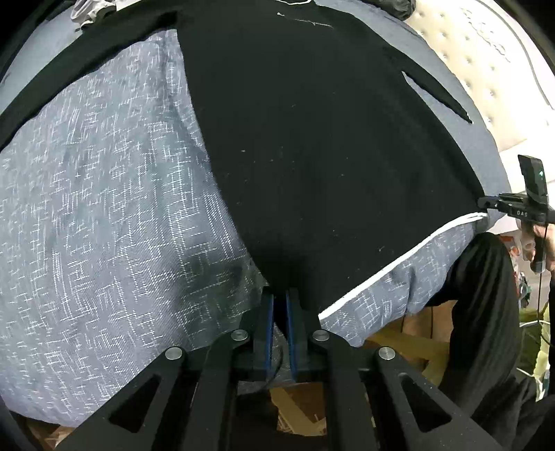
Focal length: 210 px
true distance the point at (262, 375) to the point at (269, 196): 5 inches
closer one (the point at (388, 162), the point at (163, 283)): the point at (163, 283)
the point at (239, 135) distance from the point at (388, 162): 6 inches
depth difference (the point at (164, 212) farther than the point at (262, 375)): 3 inches
the point at (269, 196) depth value: 6 inches
further back: the point at (201, 333) or the point at (239, 135): the point at (239, 135)
dist the point at (163, 283) to the point at (164, 212): 2 inches
